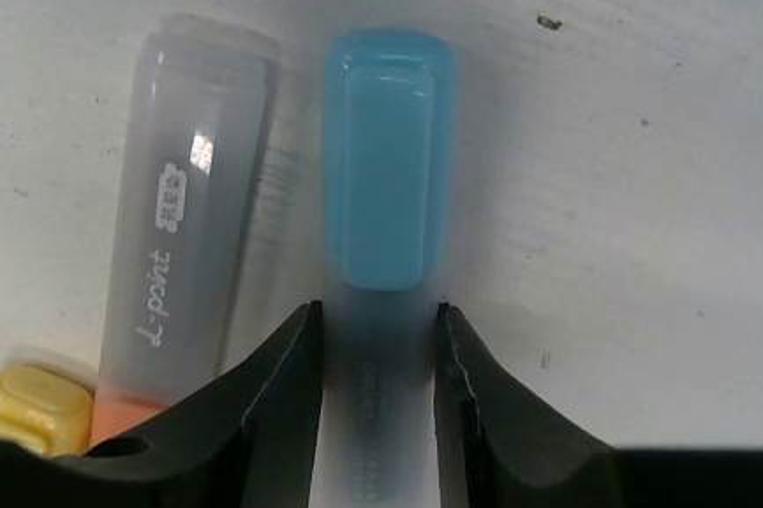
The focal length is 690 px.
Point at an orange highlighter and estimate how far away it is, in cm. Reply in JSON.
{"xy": [207, 74], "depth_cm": 13.3}
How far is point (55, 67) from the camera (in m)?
0.132
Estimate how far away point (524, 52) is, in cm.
13.2
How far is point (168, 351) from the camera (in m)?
0.149
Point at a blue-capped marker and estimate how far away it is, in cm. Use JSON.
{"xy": [392, 80], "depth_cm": 11.7}
